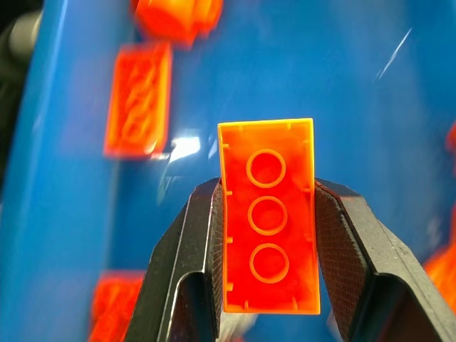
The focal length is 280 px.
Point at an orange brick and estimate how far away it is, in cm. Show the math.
Pixel: (266, 156)
Endpoints: (265, 121), (272, 312)
Size in the image = sqrt((272 - 265)^2 + (312 - 121)^2) = 191 px
Real size ≈ 6.4 cm
Depth = focal length * real size / size in the image = 280 * 6.4 / 191 = 9.4 cm
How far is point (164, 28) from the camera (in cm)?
17.9
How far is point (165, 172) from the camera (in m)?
0.164
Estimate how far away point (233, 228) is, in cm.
9.4
